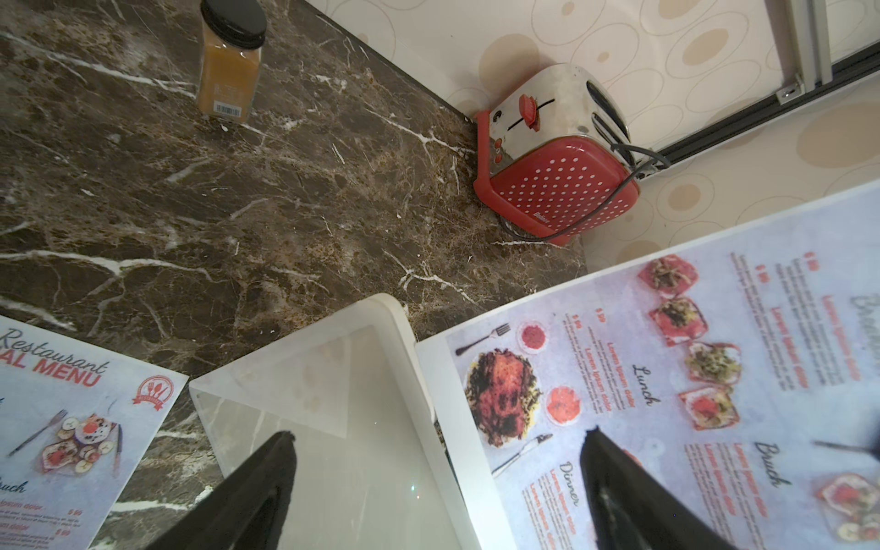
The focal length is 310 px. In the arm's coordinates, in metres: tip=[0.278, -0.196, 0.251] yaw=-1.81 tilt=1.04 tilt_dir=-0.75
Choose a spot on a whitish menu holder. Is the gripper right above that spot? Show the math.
Whitish menu holder: pixel (331, 384)
Spot straight below the gripper: (259, 421)
Gap right in the image ≈ -0.005 m, ignoring height (the point only appears right of the landing spot because of the viewpoint)
Gap up in the image ≈ 0.021 m
Image right, in the arm's axes = (cos(yaw), sin(yaw)) = (cos(-1.81), sin(-1.81)) = (-0.237, -0.972)
Image up, in the arm's axes = (-sin(yaw), cos(yaw)) = (0.972, -0.237)
Move = gap right * image right + gap up * image up = -0.005 * (-0.237, -0.972) + 0.021 * (0.972, -0.237) = (0.022, 0.000) m
Target = tip + move = (0.278, -0.196) + (0.022, 0.000) = (0.300, -0.196) m
Length of the move = sqrt(0.022^2 + 0.000^2) = 0.022 m
Lined up (within 0.02 m)? 0.022 >= 0.02, so no
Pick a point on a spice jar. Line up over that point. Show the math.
Spice jar: pixel (233, 19)
Spot straight below the gripper: (259, 421)
Gap right in the image ≈ -0.090 m
Gap up in the image ≈ 0.265 m
Image right, in the arm's axes = (cos(yaw), sin(yaw)) = (cos(-1.81), sin(-1.81)) = (-0.237, -0.972)
Image up, in the arm's axes = (-sin(yaw), cos(yaw)) = (0.972, -0.237)
Move = gap right * image right + gap up * image up = -0.090 * (-0.237, -0.972) + 0.265 * (0.972, -0.237) = (0.279, 0.025) m
Target = tip + move = (0.278, -0.196) + (0.279, 0.025) = (0.557, -0.171) m
Length of the move = sqrt(0.279^2 + 0.025^2) = 0.280 m
Lined up before moving (within 0.02 m)? 0.280 >= 0.02, so no
